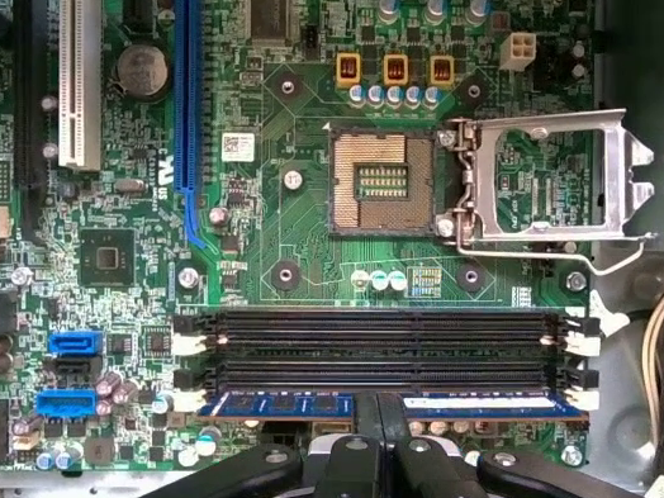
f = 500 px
The processor socket at pixel <379, 180> is at a depth of 202 mm.
The distance between the lens and the surface at <613, 463> is 215 mm.
Relative to the camera, the green motherboard at pixel <278, 235> sits at a depth of 203 mm.
The processor socket at pixel <379, 180> and the ram at pixel <285, 404> sit about 95 mm from each other.
